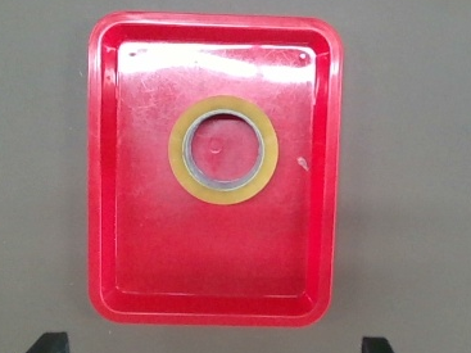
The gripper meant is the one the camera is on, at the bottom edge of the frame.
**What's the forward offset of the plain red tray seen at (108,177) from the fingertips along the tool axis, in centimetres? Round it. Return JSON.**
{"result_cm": 38}

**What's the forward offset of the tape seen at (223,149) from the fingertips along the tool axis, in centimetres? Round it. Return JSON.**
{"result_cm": 40}

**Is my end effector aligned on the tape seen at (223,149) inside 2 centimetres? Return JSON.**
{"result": false}

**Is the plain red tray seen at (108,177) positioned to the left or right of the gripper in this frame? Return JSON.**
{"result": "left"}

